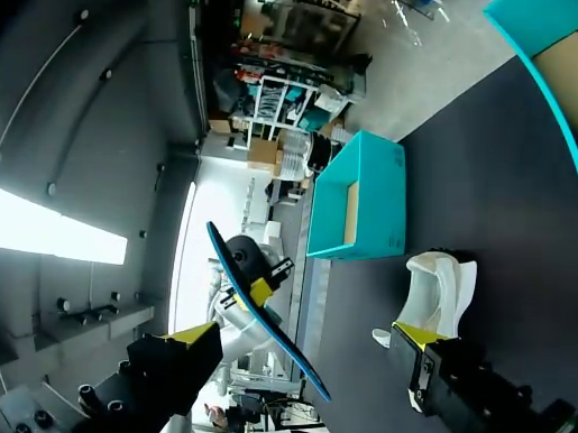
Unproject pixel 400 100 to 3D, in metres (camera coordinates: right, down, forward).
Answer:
(1.073, -1.196, 1.971)

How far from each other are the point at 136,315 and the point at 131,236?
148.1cm

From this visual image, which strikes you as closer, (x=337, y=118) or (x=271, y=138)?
(x=337, y=118)

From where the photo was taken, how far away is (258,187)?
4.906 meters

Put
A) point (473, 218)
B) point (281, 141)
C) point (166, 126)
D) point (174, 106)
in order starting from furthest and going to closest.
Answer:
point (166, 126) → point (174, 106) → point (281, 141) → point (473, 218)

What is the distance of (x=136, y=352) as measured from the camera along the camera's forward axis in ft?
0.207

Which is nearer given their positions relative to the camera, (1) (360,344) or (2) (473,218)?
(2) (473,218)

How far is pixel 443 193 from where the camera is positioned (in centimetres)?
40.8

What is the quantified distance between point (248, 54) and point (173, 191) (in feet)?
10.922

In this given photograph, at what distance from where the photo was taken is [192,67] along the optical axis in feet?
10.636

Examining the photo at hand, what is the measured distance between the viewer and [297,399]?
5.705ft

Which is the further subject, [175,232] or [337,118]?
[175,232]

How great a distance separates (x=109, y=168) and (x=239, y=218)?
9.264 ft

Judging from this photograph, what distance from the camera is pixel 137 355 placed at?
62mm

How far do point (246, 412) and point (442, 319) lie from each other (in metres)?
5.144

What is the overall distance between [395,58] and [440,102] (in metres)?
1.203

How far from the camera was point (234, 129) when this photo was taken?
4851 mm

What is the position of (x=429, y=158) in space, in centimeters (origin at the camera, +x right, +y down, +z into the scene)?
(32.0, -14.3, 46.7)

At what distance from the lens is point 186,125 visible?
14.048 ft

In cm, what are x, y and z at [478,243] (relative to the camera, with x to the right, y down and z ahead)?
(31.5, 3.7, 29.9)

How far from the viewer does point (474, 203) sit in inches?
12.71

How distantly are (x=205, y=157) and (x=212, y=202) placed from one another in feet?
3.547

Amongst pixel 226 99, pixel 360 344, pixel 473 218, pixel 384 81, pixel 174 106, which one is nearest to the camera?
pixel 473 218
